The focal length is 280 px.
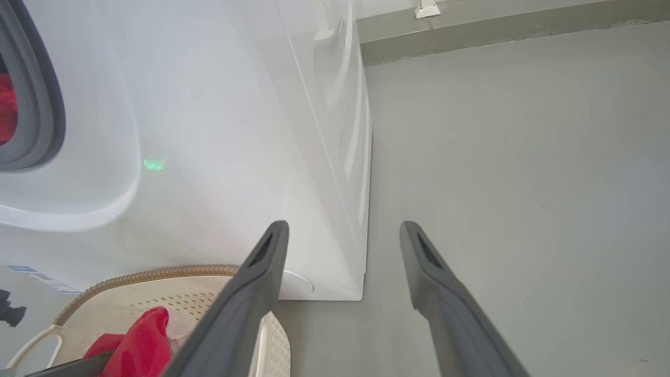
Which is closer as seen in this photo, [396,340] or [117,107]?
[117,107]

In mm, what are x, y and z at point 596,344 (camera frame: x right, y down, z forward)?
(270, 160, 269)

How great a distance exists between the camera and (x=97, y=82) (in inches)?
7.08

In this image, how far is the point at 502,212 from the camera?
0.414 m

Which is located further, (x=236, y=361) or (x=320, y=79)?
(x=320, y=79)

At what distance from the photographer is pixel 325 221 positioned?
0.760 ft

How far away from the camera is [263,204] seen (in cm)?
22.1

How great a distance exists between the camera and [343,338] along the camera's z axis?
342 mm

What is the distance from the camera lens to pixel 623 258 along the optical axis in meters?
0.322

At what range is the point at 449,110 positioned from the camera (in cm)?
62.9

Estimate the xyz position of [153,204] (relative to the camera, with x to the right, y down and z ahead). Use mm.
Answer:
(-153, 13, 238)

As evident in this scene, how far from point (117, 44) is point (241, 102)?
6.5cm

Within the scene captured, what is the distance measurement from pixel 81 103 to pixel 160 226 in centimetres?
11.7

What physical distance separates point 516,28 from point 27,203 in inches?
40.83

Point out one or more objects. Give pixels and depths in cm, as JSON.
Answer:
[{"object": "basket", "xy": [158, 275], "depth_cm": 32.2}, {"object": "wall skirting", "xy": [484, 28], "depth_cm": 77.8}, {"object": "grey gasket", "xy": [43, 91], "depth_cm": 19.0}]

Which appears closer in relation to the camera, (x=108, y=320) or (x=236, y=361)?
(x=236, y=361)

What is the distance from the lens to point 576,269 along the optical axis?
0.328 meters

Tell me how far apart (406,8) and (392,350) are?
39.67 inches
